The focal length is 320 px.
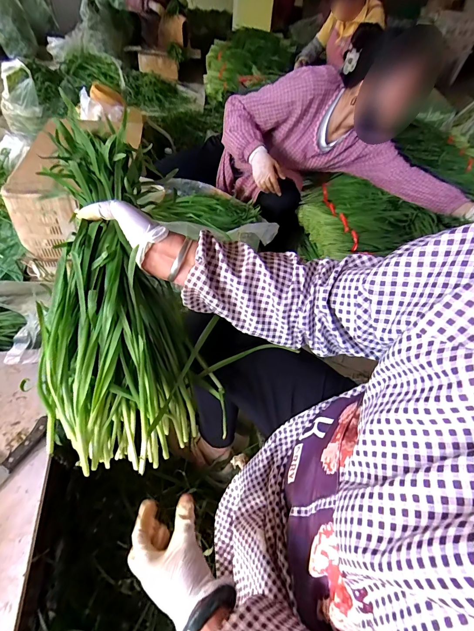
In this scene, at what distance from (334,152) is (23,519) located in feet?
3.153

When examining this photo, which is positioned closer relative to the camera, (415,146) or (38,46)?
(415,146)

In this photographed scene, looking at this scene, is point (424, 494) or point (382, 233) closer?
point (424, 494)

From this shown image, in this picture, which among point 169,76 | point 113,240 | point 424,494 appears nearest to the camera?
point 424,494

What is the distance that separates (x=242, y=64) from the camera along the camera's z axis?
3.129 feet

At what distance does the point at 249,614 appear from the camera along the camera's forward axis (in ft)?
0.945

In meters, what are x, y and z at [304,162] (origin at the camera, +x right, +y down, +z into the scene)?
(0.181, -0.411, 0.855)

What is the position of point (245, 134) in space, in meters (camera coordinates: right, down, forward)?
(0.019, -0.428, 0.754)

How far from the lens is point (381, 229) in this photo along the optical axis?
2.819ft

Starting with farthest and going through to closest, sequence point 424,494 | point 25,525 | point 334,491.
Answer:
point 25,525
point 334,491
point 424,494

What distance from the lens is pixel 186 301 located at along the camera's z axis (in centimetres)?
40.5

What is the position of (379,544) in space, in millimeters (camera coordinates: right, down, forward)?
(96, 155, 216)

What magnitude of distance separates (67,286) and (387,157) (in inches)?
31.38

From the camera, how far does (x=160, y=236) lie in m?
0.381

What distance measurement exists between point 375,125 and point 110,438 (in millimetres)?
874

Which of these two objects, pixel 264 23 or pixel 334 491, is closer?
pixel 334 491

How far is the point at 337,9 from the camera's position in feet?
1.849

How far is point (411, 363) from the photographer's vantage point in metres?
0.252

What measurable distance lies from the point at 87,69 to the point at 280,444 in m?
1.219

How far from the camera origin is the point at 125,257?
38.4 centimetres

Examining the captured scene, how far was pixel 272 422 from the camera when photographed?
51.6 centimetres

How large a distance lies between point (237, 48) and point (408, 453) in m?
1.133

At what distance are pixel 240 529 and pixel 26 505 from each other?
1.068ft
